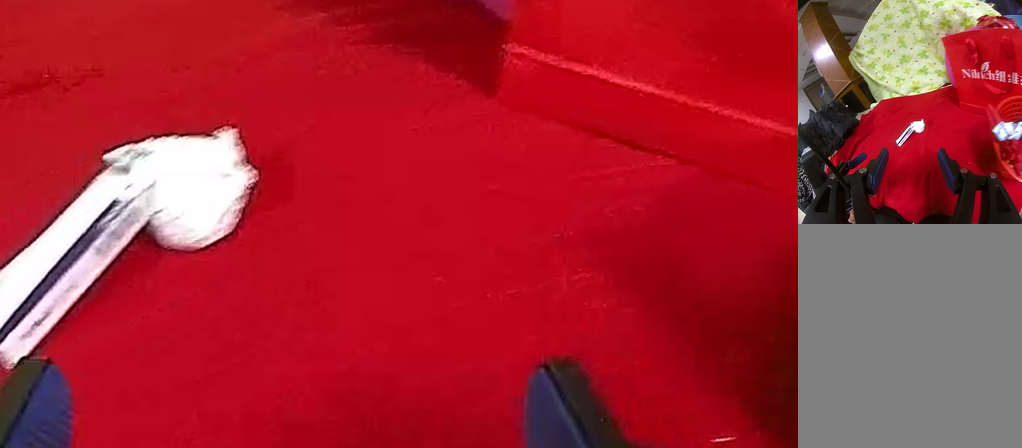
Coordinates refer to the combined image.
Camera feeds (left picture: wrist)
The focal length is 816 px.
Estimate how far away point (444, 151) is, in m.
0.481
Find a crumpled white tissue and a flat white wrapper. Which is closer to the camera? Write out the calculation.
Crumpled white tissue: at (199, 187), depth ≈ 40.0 cm
Flat white wrapper: at (50, 267), depth ≈ 36.3 cm
Compare the depths: 36.3 < 40.0
Closer to the camera: flat white wrapper
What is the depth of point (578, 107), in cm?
48.9
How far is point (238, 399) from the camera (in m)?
0.335
